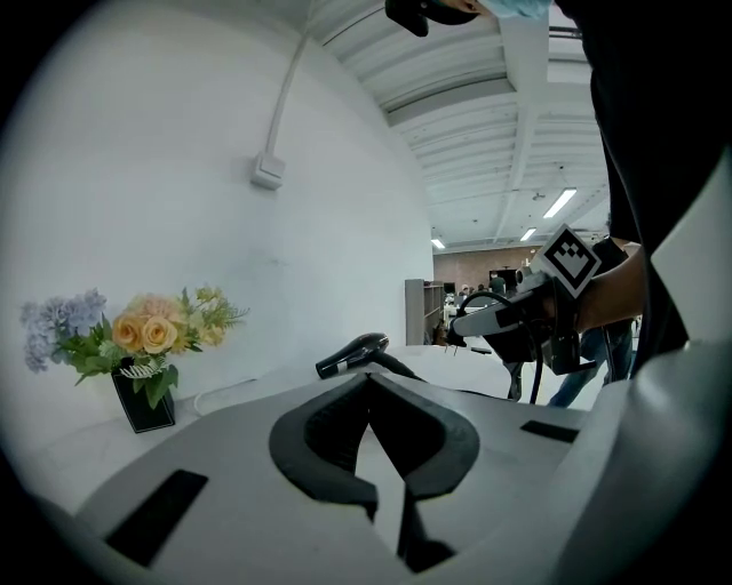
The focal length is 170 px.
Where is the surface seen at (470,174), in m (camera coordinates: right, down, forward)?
(1.608, -1.795, 2.112)

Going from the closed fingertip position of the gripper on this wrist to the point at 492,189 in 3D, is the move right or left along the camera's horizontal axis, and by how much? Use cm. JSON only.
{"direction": "right", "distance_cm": 221.1}

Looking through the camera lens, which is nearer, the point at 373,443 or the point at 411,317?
the point at 373,443

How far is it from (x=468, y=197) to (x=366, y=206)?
9.707 ft

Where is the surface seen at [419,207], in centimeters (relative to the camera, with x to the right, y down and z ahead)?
(60.1, -94.4, 179.1)

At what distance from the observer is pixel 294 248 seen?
1.737ft

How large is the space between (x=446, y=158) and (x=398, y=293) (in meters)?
2.110

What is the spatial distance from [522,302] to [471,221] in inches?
180.80

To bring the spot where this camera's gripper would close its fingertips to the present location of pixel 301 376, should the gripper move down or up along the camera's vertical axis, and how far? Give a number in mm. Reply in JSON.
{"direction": "down", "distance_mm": 189}

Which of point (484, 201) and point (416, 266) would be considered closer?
point (416, 266)

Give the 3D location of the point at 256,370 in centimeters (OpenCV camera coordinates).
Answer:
(-30.3, 22.3, 40.9)

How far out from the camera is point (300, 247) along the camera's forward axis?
54.9 centimetres

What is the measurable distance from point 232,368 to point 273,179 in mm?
528

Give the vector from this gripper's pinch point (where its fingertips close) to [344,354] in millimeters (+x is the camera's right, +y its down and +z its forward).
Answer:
(-67, 128, 360)

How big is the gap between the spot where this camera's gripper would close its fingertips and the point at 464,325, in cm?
13.9

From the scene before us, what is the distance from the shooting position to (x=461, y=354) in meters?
0.568

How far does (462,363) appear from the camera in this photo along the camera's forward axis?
1.607 ft

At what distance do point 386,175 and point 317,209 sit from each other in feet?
2.649

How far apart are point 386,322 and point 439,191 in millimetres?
2788

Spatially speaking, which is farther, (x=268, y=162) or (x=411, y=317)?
(x=411, y=317)

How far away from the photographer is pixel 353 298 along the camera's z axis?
78.1 centimetres

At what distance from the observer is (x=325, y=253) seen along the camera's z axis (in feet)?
2.107

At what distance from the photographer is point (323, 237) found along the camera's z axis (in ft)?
2.075

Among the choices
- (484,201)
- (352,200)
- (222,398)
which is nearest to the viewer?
(222,398)

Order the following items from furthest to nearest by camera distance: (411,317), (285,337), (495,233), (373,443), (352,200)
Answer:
(495,233) > (411,317) > (352,200) > (285,337) > (373,443)

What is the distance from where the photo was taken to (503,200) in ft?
8.557

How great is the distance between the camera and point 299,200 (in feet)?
1.765
